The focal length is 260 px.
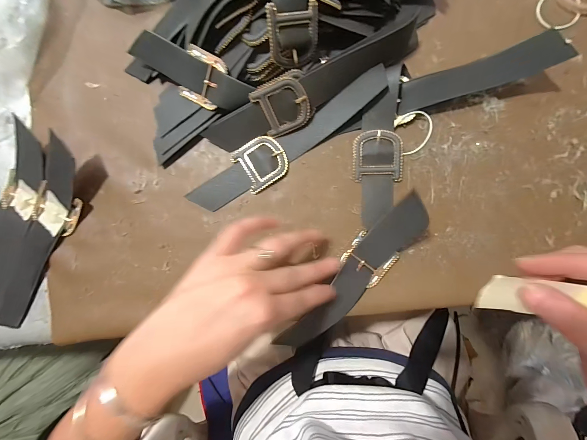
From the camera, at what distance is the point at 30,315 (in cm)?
29.4

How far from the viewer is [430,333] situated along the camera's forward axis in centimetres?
38.5

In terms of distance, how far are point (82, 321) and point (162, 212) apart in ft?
0.481

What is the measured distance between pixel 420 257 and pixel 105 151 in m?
0.350

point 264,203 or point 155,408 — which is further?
point 264,203

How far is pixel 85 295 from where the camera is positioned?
28.7 centimetres

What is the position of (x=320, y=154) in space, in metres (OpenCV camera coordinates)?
(0.028, -0.067, 0.274)

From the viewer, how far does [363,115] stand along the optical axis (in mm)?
262

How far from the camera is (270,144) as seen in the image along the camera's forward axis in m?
0.271

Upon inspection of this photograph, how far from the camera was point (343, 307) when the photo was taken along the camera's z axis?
257 millimetres

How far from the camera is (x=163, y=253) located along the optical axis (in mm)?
285

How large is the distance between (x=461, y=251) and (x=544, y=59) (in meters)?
0.180

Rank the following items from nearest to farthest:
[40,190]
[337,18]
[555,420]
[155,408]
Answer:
[155,408] → [337,18] → [40,190] → [555,420]

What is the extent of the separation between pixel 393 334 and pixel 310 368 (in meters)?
0.140

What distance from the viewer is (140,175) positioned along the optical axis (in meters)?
0.287

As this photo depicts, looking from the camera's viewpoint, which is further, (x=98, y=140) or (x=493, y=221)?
(x=98, y=140)

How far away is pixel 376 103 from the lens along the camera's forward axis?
0.257m

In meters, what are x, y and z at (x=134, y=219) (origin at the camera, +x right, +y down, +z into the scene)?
(-0.173, -0.001, 0.287)

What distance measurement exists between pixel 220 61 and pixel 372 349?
0.395 metres

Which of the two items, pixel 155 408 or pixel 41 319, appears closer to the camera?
pixel 155 408

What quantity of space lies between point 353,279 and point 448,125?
180 millimetres

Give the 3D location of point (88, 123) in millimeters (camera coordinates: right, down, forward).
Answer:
(-223, -105, 289)

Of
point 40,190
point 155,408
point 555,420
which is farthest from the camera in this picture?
point 555,420
